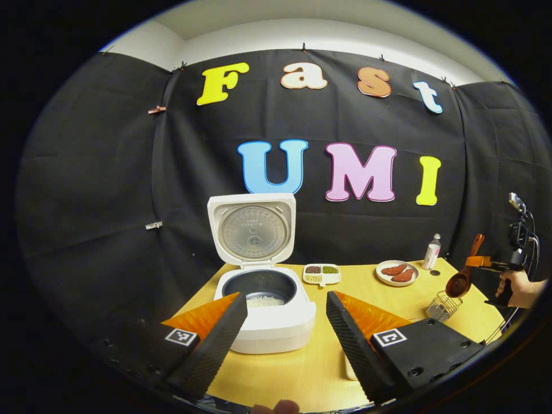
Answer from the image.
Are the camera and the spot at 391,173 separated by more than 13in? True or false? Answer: True
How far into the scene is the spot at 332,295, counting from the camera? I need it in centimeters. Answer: 13.0
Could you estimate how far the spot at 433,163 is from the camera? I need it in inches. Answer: 27.4
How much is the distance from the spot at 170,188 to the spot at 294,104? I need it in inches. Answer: 31.8
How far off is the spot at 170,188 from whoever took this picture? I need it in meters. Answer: 0.884
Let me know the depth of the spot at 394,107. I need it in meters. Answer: 0.677
